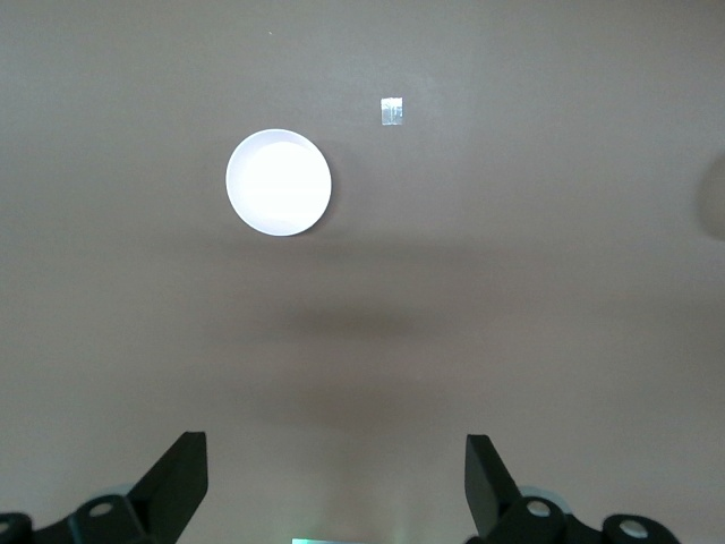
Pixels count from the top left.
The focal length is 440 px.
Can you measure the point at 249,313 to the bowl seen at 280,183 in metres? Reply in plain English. Roughly 0.180 m.
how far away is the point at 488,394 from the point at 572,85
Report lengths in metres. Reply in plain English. Looks like 0.411 m.
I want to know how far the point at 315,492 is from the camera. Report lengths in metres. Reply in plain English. The point at 315,492 sits about 0.672 m away.
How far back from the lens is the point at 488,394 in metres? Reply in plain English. About 0.620 m.
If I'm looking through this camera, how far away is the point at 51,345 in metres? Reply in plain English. The point at 51,345 sits about 0.608 m away.
